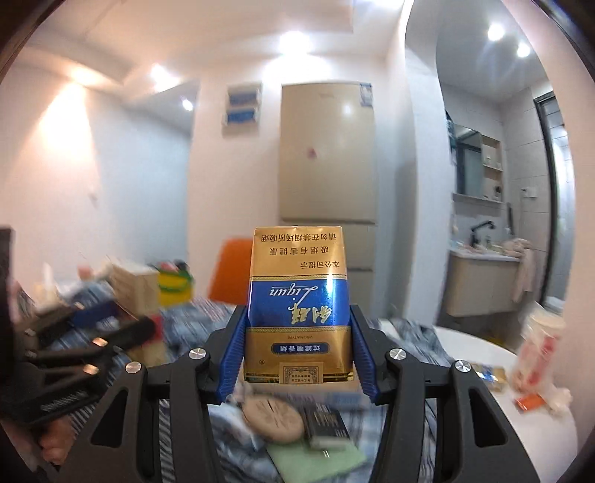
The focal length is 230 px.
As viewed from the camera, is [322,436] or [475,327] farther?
[475,327]

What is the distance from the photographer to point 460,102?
1.34 meters

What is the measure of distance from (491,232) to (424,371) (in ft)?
6.92

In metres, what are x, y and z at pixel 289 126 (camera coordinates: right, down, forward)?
(-0.044, -0.681, 1.122)

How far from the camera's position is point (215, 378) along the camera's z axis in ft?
0.22

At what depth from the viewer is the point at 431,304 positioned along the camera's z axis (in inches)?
48.25

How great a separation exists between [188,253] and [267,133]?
122.9 centimetres

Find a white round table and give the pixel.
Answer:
(534,434)

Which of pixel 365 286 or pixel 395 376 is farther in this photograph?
pixel 365 286

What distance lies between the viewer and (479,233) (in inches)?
57.14

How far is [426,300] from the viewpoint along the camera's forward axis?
4.026ft

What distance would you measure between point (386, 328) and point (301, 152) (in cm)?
96.7

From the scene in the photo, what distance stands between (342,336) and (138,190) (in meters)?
3.26

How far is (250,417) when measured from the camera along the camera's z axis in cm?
20.4

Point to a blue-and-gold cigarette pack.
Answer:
[299, 308]

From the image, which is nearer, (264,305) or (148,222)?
(264,305)

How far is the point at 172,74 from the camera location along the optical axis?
5.271ft

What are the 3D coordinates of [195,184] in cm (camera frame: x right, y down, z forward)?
(-88.8, -57.7, 178.2)

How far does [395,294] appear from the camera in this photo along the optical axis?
1.50 meters
